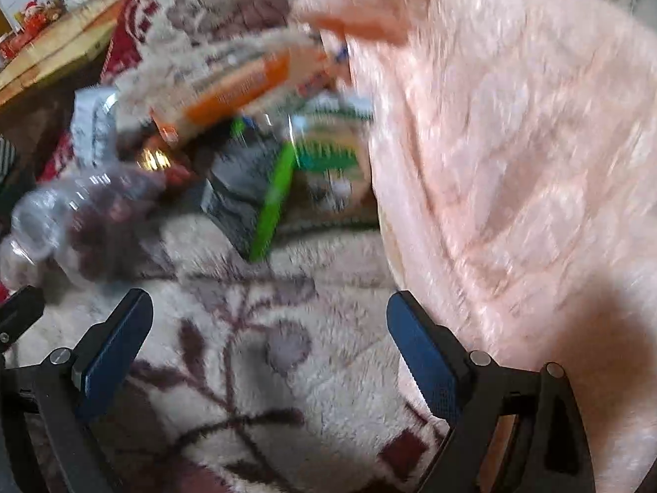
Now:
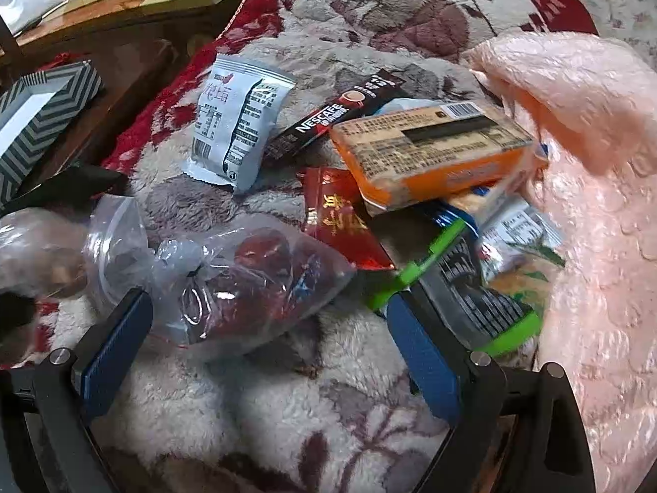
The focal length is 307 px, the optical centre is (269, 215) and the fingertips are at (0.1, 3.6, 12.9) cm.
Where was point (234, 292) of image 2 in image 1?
[81, 218]
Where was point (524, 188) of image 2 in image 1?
[332, 85]
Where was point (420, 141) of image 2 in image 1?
[200, 88]
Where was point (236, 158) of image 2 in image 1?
[99, 156]
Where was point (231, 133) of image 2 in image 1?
[92, 141]
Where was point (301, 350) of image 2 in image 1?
[156, 257]
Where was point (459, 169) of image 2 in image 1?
[228, 89]
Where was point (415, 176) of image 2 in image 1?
[188, 107]
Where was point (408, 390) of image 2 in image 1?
[241, 260]
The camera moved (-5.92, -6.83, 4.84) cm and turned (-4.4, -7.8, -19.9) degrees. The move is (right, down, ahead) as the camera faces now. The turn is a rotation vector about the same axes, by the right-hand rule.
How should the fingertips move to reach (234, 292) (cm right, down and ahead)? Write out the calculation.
Match in image 1: (81, 218)
Lens distortion: too large to triangulate
Depth by eye ≈ 10.6 cm
Right of the camera = (x − centre x) × depth ÷ focal length = (234 − 269) × 10.6 ÷ 307 = -1.2 cm
Down from the camera = (y − centre y) × depth ÷ focal length = (292 − 215) × 10.6 ÷ 307 = 2.7 cm
Offset = (right, down, depth) − fingertips = (-1.2, 2.7, 10.6) − (0.1, 3.6, 12.9) = (-1.3, -0.9, -2.3) cm
If I closed now, would that point be between the fingertips? maybe
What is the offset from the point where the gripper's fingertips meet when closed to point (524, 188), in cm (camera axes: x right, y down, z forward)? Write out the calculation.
Match in image 1: (332, 85)
Lens distortion: too large to triangulate
Depth by eye ≈ 15.0 cm
Right of the camera ≈ 16.8 cm
Down from the camera ≈ -1.7 cm
Offset = (right, down, depth) − fingertips = (16.8, -1.7, 15.0) − (0.1, 3.6, 12.9) = (16.7, -5.3, 2.1) cm
If I closed now, would that point be between the fingertips? no
